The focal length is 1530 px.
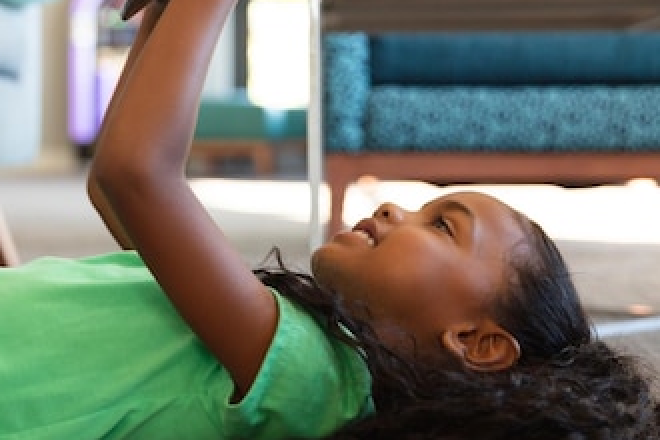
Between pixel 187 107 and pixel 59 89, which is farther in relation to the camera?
pixel 59 89

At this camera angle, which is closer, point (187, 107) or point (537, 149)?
point (187, 107)

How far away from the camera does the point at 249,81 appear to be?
8.10 metres

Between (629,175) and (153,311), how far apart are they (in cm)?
191

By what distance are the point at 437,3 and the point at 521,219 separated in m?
1.05

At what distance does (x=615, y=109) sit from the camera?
278 centimetres

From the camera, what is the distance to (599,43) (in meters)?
2.85

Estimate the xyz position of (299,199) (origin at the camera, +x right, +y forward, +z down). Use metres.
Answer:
(-0.10, 5.02, -0.07)

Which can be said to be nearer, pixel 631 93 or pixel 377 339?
pixel 377 339

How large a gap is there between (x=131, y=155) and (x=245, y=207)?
366cm

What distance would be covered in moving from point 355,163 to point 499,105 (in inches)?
11.1

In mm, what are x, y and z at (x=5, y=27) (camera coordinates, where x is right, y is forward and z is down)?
(-520, 2432, -309)

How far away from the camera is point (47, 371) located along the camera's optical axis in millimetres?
998

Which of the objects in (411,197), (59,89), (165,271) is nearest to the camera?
(165,271)

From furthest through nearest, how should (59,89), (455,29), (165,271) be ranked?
(59,89) > (455,29) > (165,271)

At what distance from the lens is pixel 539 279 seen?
39.6 inches

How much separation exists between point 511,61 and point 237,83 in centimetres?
535

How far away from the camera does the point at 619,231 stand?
3639 millimetres

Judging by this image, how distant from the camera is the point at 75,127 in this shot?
25.3ft

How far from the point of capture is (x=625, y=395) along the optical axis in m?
1.01

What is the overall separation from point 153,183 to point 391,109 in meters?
1.86

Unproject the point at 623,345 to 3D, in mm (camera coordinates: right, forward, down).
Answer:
(317, 1668, 135)

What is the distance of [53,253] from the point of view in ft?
9.22
